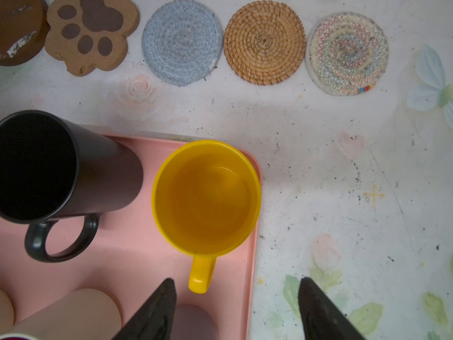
Prompt: What lateral correction lines the TCP up with the rattan coaster at pixel (264,37)? Answer in a sentence.
Response: The left/right gap between the gripper fingers and the rattan coaster at pixel (264,37) measures 0.039 m right.

Prompt: What lateral correction lines the TCP up with the grey-blue coaster at pixel (183,37)? Answer in a sentence.
Response: The left/right gap between the gripper fingers and the grey-blue coaster at pixel (183,37) measures 0.067 m left.

Prompt: How far does the hand have to reach forward to get level with the rattan coaster at pixel (264,37)? Answer in a sentence.
Response: Along the gripper's pointing direction, the rattan coaster at pixel (264,37) lies ahead of the fingertips by 0.240 m.

Prompt: How much up-down offset separates the grey-blue coaster at pixel (183,37) from the TCP's approach line in the tool frame? Answer in a sentence.
Response: Viewed through the wrist-mounted camera, the grey-blue coaster at pixel (183,37) is displaced vertically from the gripper's boresight by 0.131 m up.

Prompt: Self-check: in my camera frame, up or down to aim at the rattan coaster at pixel (264,37)? Answer in a sentence.
Response: To be aimed dead at the rattan coaster at pixel (264,37), I should move in my camera view up.

